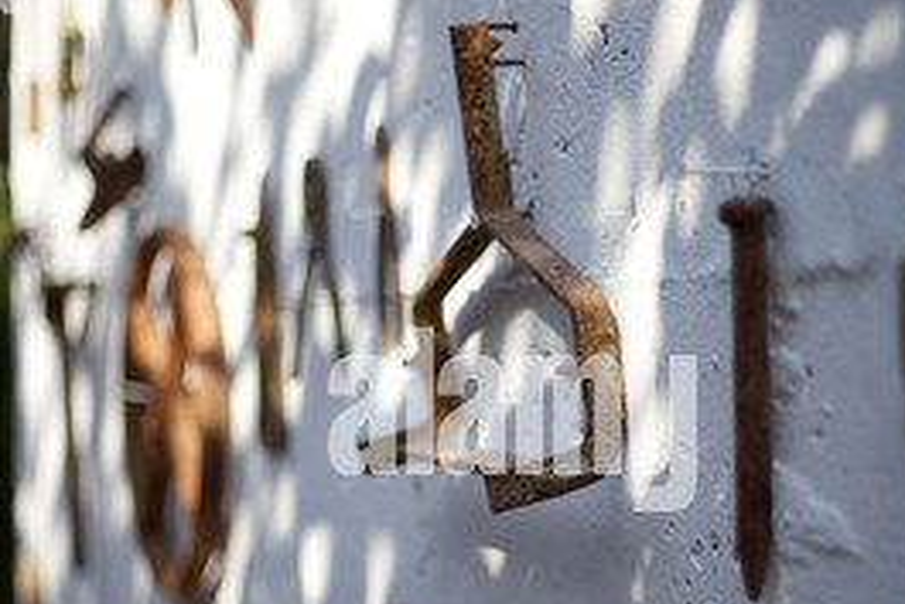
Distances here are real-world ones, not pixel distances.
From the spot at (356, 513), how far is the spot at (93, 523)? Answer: Around 0.60 metres, point to point.
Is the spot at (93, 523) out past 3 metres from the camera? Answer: no
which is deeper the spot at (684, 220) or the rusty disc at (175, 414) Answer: The rusty disc at (175, 414), it's more distant.
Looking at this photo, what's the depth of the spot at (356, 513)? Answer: Estimated at 1.38 metres.
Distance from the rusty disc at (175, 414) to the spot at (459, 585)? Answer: Roughly 0.48 metres in a straight line.
